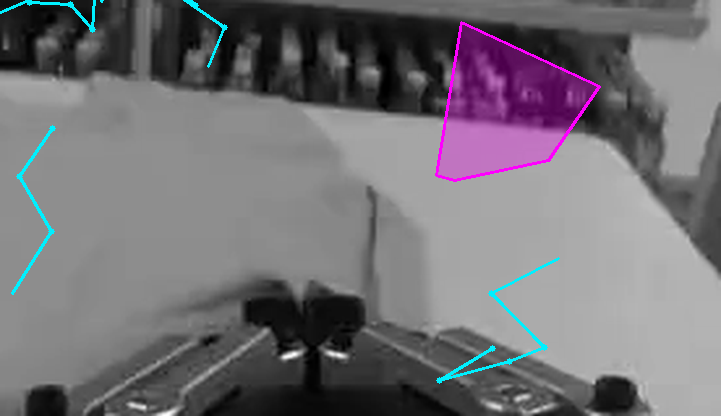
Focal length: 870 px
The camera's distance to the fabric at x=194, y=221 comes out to 0.548 m.
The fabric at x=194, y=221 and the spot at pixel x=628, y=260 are 0.285 m apart.
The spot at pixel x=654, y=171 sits 1.593 m from the camera.
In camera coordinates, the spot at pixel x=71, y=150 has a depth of 0.608 m.
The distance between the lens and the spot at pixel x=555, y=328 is 0.504 m.
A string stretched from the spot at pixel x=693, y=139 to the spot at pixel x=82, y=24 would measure 1.460 m.
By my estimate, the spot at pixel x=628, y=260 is 0.591 m from the camera.
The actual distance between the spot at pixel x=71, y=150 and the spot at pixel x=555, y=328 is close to 0.350 m.
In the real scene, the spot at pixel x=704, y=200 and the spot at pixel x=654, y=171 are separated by 0.178 m, point to point.
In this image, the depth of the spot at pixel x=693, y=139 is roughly 2.154 m.
